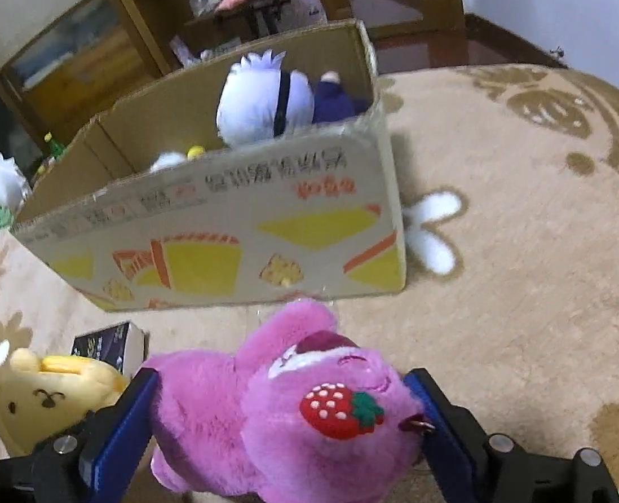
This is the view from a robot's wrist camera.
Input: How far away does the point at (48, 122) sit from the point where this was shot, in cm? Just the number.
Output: 119.3
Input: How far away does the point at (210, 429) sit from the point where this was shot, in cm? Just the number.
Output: 8.9
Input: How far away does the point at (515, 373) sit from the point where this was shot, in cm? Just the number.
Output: 14.0
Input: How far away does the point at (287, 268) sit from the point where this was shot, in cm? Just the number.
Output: 17.9
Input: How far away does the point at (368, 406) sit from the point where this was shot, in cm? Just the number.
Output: 8.3
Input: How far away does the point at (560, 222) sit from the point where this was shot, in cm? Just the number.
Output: 17.7
